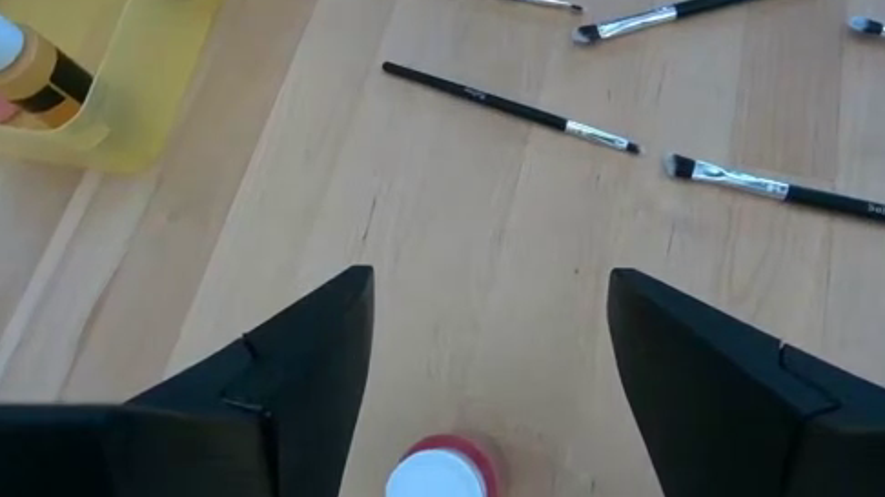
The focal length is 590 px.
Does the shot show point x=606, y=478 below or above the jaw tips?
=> Below.
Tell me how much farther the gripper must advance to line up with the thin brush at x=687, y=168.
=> Approximately 16.8 centimeters.
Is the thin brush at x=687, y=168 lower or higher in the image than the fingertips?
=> Higher.
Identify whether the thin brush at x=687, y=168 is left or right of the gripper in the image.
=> Right.
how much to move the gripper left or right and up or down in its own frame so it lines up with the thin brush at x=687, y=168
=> Right: 10.8 centimeters, down: 3.0 centimeters.
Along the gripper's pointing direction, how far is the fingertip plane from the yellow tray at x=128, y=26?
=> Approximately 19.1 centimeters.
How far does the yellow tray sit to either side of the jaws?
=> Left: 15.6 centimeters.
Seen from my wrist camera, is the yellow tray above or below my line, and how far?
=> Up: 3.3 centimeters.
